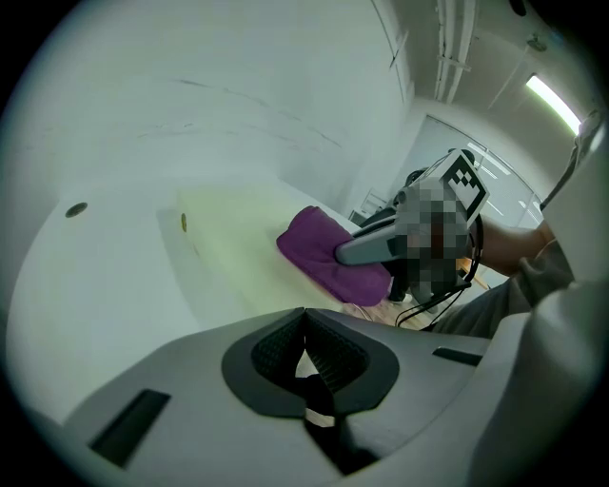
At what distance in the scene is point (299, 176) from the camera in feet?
2.777

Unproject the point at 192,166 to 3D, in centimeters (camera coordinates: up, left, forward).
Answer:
(26.2, 39.1, 39.2)

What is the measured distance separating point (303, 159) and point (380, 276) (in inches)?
32.44

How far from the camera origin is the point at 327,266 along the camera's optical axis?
0.543 feet

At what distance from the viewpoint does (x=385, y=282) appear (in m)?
0.157

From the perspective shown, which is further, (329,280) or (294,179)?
(294,179)

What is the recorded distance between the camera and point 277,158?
0.648 metres

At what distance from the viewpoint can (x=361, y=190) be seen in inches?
76.85

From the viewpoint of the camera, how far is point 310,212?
6.77 inches

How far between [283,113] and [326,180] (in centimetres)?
67.3

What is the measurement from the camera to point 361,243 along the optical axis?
147 mm

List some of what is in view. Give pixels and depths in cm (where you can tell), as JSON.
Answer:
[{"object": "cloth", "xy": [319, 250], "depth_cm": 16.8}, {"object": "sheet", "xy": [234, 238]}]

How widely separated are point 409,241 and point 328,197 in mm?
1267

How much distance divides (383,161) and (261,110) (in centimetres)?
228.4

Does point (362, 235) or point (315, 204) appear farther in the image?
point (315, 204)

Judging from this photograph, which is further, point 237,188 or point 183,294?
point 237,188

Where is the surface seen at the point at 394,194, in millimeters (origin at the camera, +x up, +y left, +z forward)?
(880, -1649, 2344)

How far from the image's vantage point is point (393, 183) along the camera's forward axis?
2.295 m
